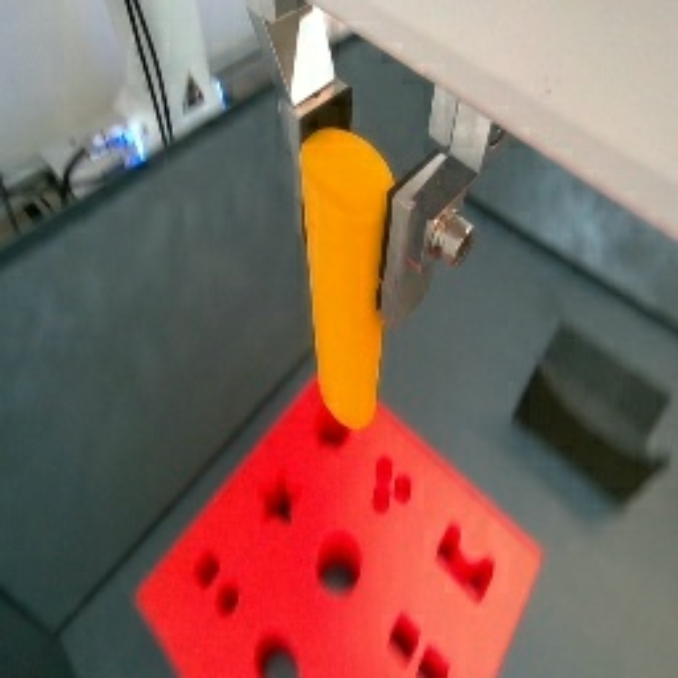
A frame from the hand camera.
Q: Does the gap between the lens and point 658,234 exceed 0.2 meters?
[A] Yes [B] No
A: [A]
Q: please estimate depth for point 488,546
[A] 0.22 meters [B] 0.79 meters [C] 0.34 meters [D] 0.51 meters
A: [C]
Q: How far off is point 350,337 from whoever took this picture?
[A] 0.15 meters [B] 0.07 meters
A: [A]
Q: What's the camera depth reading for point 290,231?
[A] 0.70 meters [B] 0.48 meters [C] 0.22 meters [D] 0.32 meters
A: [B]
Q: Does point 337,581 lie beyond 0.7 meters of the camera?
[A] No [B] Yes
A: [A]
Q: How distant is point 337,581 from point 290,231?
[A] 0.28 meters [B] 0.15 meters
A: [A]
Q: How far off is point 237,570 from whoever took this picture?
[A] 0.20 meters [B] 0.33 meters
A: [B]
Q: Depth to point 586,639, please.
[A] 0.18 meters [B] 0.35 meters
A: [B]
